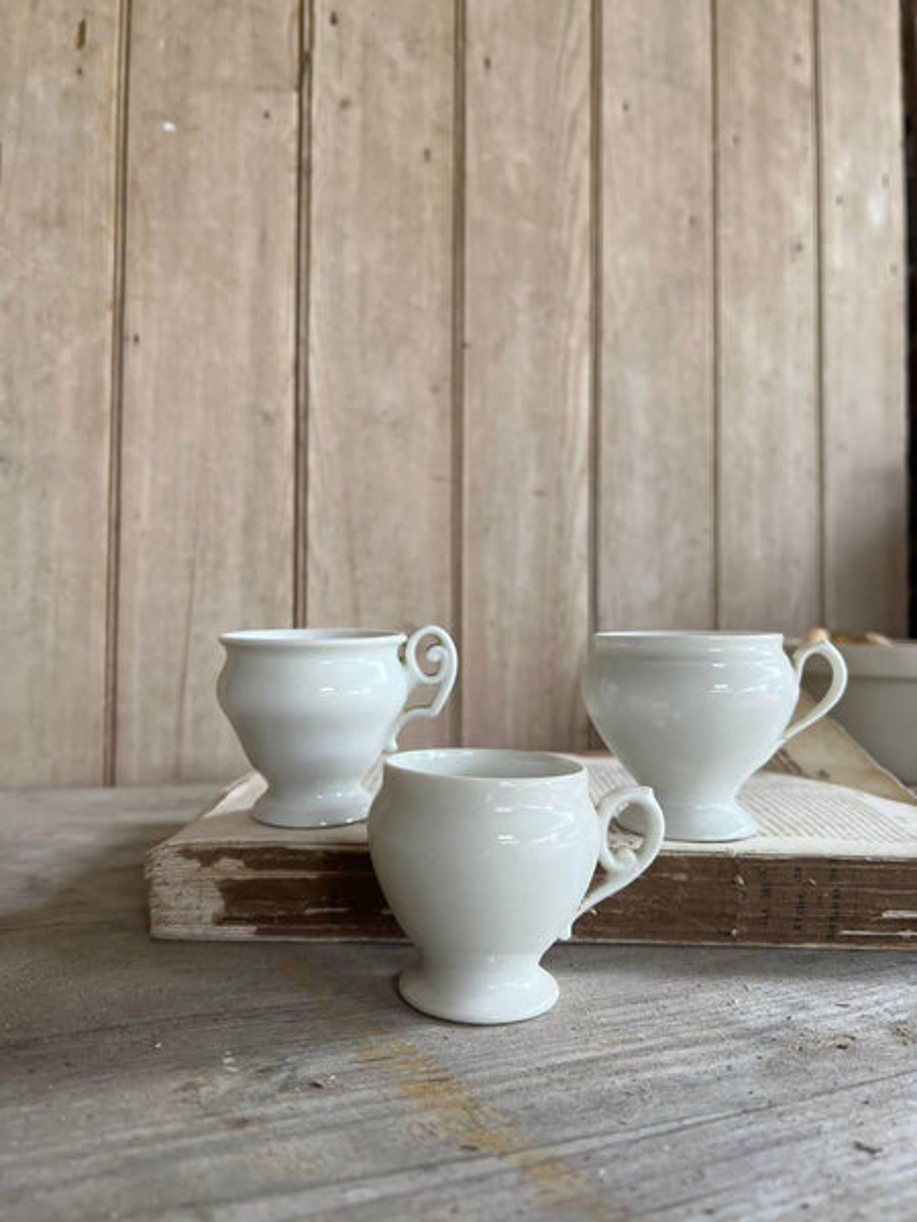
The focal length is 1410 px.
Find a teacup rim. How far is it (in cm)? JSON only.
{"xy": [496, 754], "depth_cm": 50.7}
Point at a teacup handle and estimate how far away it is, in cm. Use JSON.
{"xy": [624, 856], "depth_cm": 50.3}
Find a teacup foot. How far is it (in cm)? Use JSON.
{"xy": [477, 994], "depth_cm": 46.8}
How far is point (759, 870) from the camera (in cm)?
53.5
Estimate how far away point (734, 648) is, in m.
0.554
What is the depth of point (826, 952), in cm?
53.8
